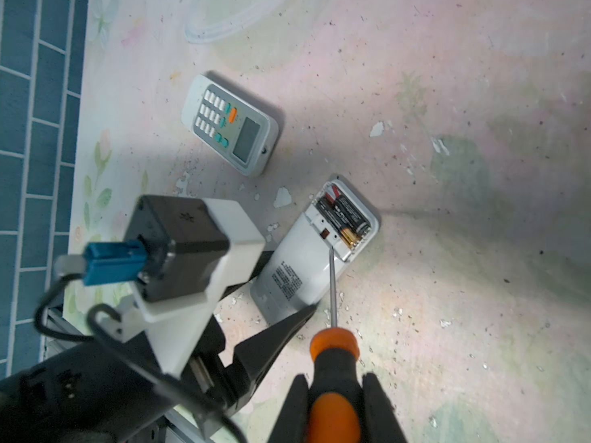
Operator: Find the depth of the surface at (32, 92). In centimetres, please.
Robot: 55.3
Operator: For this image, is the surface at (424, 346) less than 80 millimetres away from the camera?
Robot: No.
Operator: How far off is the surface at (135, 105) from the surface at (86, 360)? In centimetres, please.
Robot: 37.2
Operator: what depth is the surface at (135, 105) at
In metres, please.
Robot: 0.427
